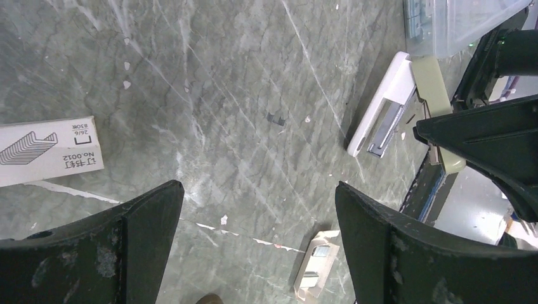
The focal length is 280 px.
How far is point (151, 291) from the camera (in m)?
0.111
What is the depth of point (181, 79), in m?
0.176
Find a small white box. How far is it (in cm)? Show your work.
Pixel: (49, 149)
Endpoints: (42, 121), (52, 177)
Size in pixels = sqrt((52 - 42)^2 + (177 - 121)^2) = 57 px
True size: about 2.8 cm
Distance from the camera = focal length * true size / size in pixels = 280 * 2.8 / 57 = 13.8 cm
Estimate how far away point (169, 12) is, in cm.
16.2
